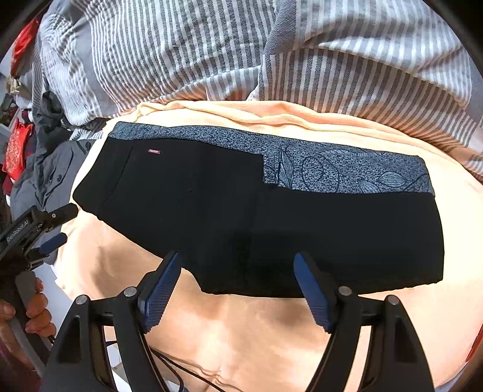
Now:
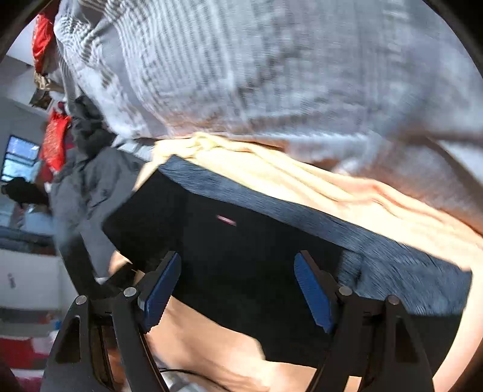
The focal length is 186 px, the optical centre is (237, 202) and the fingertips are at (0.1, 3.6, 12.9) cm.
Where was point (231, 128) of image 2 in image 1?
[163, 88]
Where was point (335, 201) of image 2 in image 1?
[250, 124]
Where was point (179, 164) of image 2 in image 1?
[123, 125]
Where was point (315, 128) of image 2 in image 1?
[221, 67]
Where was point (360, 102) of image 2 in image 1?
[249, 40]
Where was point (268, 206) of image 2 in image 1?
[188, 131]
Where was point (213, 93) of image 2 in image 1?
[151, 59]
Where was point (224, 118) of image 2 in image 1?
[158, 79]
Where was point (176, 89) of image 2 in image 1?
[126, 63]
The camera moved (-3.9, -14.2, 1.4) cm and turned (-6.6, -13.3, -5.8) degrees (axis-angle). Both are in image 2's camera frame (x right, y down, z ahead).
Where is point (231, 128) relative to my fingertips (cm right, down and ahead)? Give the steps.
Same point in image 1: (163, 88)
Lens distortion: too large to triangulate
Estimated depth ≈ 26.3 cm
Right of the camera ≈ -1.0 cm
Down from the camera ≈ -11.0 cm
Offset = (right, down, depth) - fingertips = (-1.0, -11.0, 26.3) - (0.1, 3.6, 12.9) = (-1.1, -14.6, 13.4) cm
Between the fingers? no
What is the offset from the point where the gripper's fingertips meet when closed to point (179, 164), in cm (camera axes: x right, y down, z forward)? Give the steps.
Same point in image 1: (123, 125)
Lens distortion: too large to triangulate
Estimated depth ≈ 29.9 cm
Right of the camera ≈ -9.8 cm
Down from the camera ≈ -6.5 cm
Offset = (right, down, depth) - fingertips = (-9.8, -6.5, 29.9) - (0.1, 3.6, 12.9) = (-9.9, -10.1, 17.0) cm
Between the fingers? no
